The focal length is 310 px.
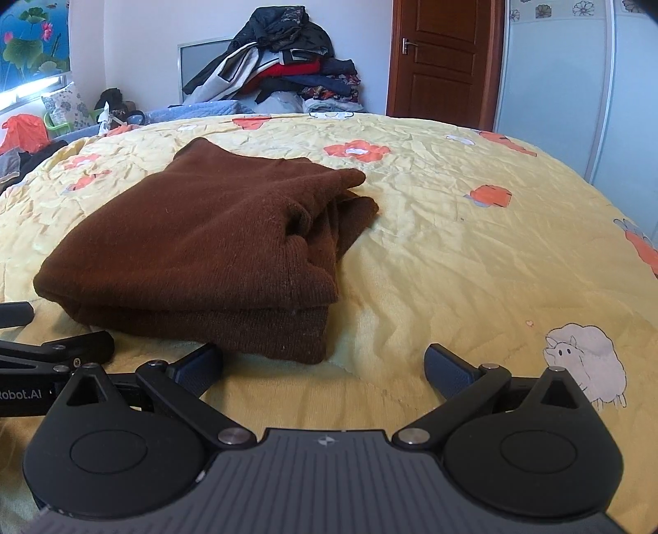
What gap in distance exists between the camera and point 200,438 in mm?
56

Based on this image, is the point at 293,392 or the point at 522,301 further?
the point at 522,301

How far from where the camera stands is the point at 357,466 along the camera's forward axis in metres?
0.05

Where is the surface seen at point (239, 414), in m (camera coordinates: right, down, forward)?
(-0.037, 0.059, 0.116)

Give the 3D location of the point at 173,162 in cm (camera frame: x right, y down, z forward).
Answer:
(-15.2, -11.2, 26.1)

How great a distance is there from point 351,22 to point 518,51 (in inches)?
57.66

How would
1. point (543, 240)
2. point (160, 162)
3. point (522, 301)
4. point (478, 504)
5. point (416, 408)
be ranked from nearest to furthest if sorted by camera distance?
1. point (478, 504)
2. point (416, 408)
3. point (522, 301)
4. point (543, 240)
5. point (160, 162)

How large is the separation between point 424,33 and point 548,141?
170.2 centimetres

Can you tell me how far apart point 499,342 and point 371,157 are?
30.8 cm

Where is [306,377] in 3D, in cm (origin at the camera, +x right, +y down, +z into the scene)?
(-0.9, 4.6, 13.3)

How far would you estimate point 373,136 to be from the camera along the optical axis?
0.49m

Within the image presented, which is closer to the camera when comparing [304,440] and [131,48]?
[304,440]

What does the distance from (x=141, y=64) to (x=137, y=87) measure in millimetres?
229

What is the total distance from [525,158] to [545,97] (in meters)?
0.69

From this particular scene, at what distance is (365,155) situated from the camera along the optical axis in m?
0.40

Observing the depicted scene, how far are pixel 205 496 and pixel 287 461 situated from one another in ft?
0.06

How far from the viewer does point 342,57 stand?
6.382ft

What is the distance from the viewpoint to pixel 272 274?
12.1 cm

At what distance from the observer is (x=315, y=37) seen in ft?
5.21

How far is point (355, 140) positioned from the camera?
45.9cm

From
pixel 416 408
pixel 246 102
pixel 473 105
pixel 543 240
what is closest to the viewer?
pixel 416 408

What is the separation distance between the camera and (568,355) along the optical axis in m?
0.14

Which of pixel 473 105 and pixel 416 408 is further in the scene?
pixel 473 105
